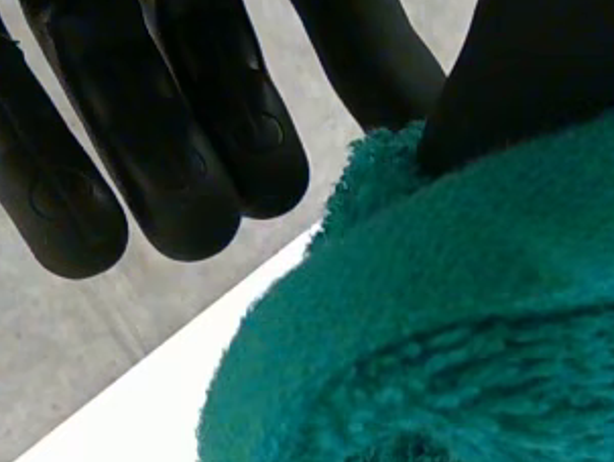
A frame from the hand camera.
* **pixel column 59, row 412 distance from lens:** 0.685 meters
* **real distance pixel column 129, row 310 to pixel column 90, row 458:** 0.156 meters
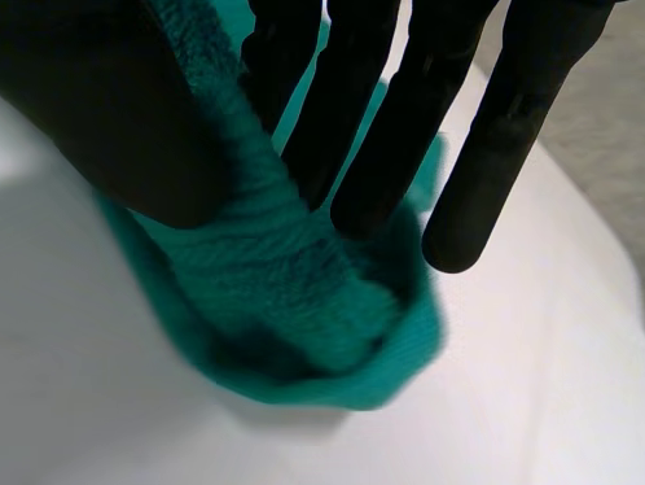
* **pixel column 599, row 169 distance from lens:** 0.571 meters
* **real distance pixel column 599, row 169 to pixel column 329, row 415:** 0.524 meters
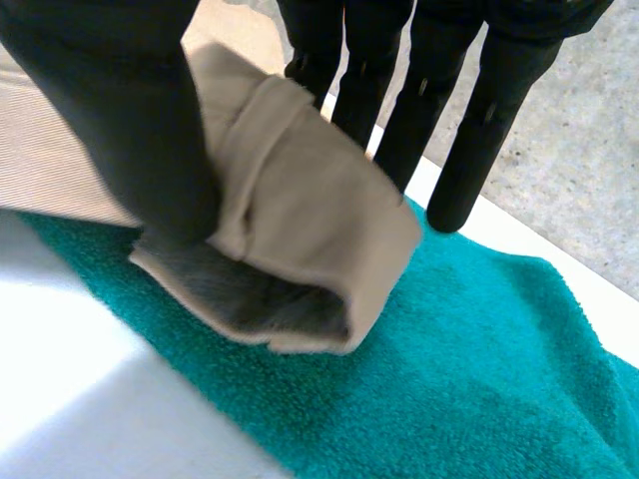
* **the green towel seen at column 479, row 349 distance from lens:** 0.230 meters
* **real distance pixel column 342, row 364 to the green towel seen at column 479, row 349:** 0.105 meters
